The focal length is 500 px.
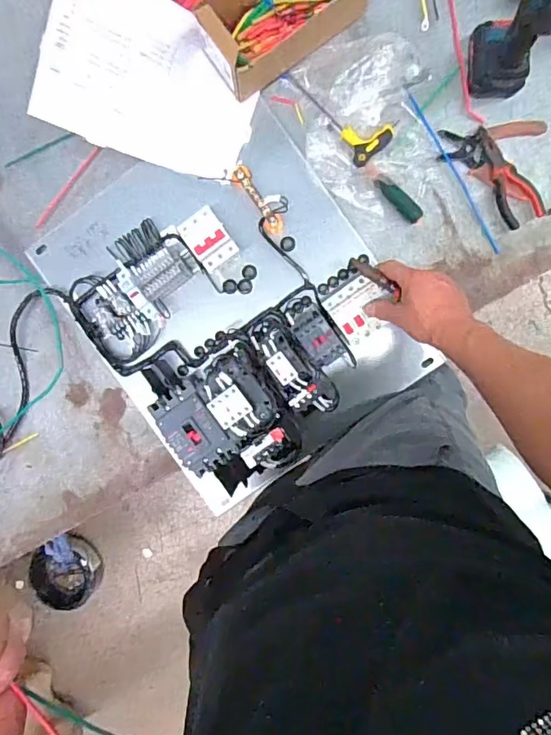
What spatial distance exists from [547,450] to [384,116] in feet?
1.736

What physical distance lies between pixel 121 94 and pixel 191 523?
42.73 inches

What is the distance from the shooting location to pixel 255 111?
73.4 cm

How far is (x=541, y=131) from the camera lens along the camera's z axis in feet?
2.335

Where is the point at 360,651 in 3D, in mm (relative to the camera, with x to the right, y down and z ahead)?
(50, 168, 298)

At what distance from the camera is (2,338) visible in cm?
78.2

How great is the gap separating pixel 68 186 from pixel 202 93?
9.59 inches

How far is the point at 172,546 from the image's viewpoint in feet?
4.673

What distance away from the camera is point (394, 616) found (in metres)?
0.314

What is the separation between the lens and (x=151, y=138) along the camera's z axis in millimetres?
731

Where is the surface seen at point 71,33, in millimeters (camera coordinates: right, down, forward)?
(-271, -443, 669)

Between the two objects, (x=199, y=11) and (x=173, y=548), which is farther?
(x=173, y=548)

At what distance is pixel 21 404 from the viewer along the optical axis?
0.792 meters

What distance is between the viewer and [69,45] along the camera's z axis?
673 mm

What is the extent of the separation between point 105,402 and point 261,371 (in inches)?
11.26

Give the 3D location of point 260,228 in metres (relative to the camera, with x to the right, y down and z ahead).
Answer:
(-0.022, -0.204, 0.739)

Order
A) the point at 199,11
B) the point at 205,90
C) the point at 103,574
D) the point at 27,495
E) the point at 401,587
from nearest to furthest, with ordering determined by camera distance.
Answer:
the point at 401,587 → the point at 199,11 → the point at 205,90 → the point at 27,495 → the point at 103,574

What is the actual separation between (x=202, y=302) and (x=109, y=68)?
344 mm

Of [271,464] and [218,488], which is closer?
[271,464]

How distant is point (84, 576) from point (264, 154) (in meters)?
1.227

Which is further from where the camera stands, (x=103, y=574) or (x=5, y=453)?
(x=103, y=574)

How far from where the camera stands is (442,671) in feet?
0.916

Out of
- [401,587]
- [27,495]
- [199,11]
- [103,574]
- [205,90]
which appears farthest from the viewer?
[103,574]
